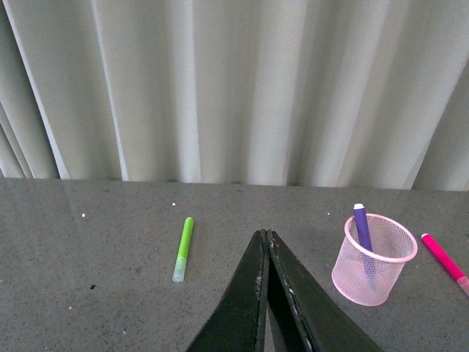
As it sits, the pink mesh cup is 9.6 cm tall.
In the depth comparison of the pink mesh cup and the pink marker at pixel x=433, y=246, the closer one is the pink mesh cup.
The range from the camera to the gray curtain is 54.9 cm.
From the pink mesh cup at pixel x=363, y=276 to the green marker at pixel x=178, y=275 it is 25.2 cm.
